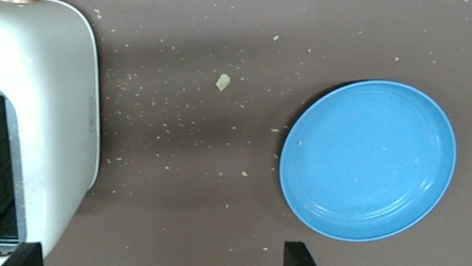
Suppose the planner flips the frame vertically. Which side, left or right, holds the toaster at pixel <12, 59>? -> left
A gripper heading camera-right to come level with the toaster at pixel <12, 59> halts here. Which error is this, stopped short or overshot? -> overshot
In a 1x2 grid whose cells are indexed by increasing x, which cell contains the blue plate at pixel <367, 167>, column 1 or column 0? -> column 1
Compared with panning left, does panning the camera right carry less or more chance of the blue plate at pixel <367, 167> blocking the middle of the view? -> more
